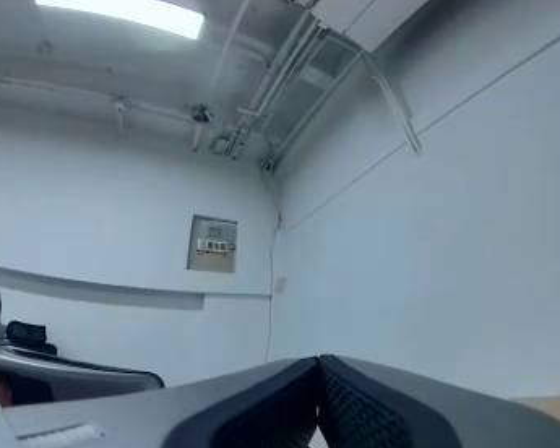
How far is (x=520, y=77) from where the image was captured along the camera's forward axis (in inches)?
28.43

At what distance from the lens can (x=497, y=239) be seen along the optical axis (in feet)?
2.565

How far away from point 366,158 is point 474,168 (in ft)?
2.632

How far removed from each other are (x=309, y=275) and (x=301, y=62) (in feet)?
5.832

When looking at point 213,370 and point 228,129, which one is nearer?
point 213,370

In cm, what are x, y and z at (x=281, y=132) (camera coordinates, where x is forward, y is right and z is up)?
(262.9, 0.3, 100.3)

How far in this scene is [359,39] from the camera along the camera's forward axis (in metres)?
1.375

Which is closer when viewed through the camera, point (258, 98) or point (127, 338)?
point (127, 338)

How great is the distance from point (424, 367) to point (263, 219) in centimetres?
211.6

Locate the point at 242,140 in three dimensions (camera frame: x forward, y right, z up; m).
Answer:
(2.617, -0.413, 0.898)

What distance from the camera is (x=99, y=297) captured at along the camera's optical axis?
1.860 metres

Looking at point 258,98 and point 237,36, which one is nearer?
point 237,36

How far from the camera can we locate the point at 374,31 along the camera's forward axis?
1307 millimetres

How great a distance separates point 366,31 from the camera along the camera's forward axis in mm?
1317

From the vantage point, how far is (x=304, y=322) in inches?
77.31

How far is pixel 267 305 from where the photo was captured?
2420 mm

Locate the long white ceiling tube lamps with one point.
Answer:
[114, 5]

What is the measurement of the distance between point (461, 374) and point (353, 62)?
2.186 metres
